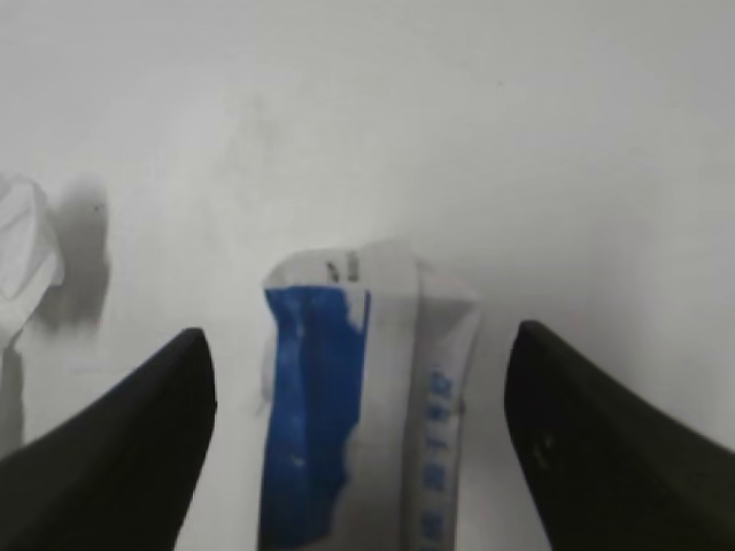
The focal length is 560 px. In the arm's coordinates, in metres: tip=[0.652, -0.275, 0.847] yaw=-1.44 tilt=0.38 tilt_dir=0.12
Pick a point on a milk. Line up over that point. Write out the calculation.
Milk: at (362, 392)
Where the gripper would land: (364, 372)
Offset right in the image ~ -0.001 m
Offset up in the image ~ 0.008 m, ignoring height (the point only appears below the landing spot because of the viewpoint)
Image right, in the arm's axes = (cos(yaw), sin(yaw)) = (cos(-1.44), sin(-1.44)) = (0.130, -0.991)
Image up, in the arm's axes = (-sin(yaw), cos(yaw)) = (0.991, 0.130)
Move = offset right * image right + offset up * image up = -0.001 * (0.130, -0.991) + 0.008 * (0.991, 0.130) = (0.008, 0.002) m
New position = tip + move = (0.652, -0.275) + (0.008, 0.002) = (0.660, -0.273) m
Distance to move = sqrt(0.008**2 + 0.002**2) = 0.008 m
Lined up before the move (within 0.02 m)? 0.008 < 0.02, so yes
